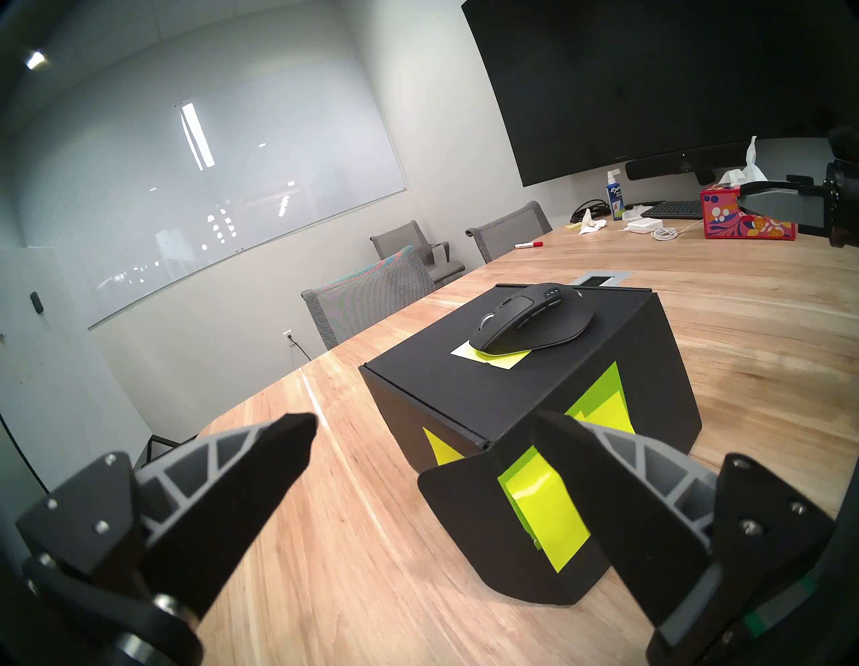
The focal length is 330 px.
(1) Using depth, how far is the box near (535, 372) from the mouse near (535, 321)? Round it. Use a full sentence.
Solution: A straight line from the box to the mouse would be 5 cm long.
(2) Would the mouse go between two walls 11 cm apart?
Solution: yes
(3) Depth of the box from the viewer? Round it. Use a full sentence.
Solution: The camera's distance to the box comes out to 23 cm.
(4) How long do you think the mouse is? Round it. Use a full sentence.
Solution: The length of the mouse is about 9 cm.
